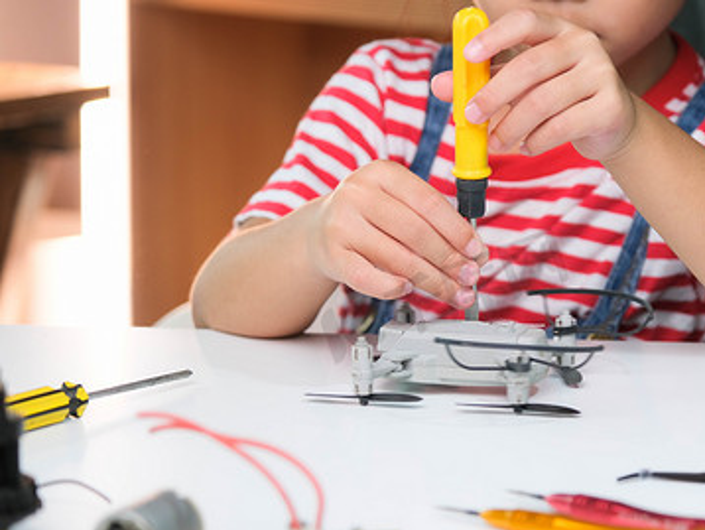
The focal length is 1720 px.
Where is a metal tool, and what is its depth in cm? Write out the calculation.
Position in the image: (469, 131)
Edges: (465, 8), (473, 320)
Apparent size = √((473 − 465)² + (320 − 8)²) = 312 px
Actual size ≈ 19.7 cm
Distance from the camera = focal length × actual size / apparent size = 1720 × 19.7 / 312 = 108.6 cm
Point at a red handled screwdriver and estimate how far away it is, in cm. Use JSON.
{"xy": [648, 519], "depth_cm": 83.6}
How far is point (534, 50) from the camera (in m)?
1.108
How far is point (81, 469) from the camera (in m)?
0.912
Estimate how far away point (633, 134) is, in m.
1.197
